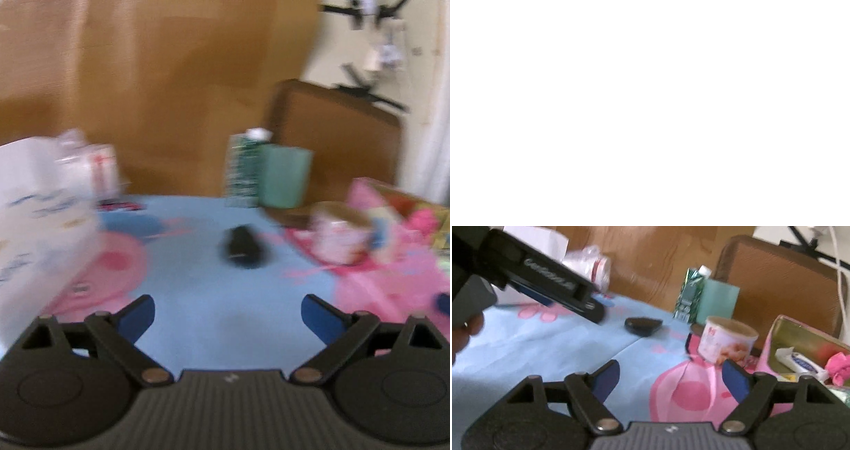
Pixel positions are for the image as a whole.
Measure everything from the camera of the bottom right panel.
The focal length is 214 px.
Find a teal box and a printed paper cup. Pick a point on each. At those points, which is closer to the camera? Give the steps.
Teal box: at (718, 300), depth ≈ 41.5 cm
Printed paper cup: at (726, 342), depth ≈ 26.5 cm
Compare the depths: 26.5 < 41.5
Closer: printed paper cup
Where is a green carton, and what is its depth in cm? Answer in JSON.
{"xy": [690, 291], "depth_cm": 43.2}
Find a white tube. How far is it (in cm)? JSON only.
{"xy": [799, 362], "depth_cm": 29.3}
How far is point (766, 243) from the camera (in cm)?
41.9
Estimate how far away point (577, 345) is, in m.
0.230
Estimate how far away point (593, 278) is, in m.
0.442
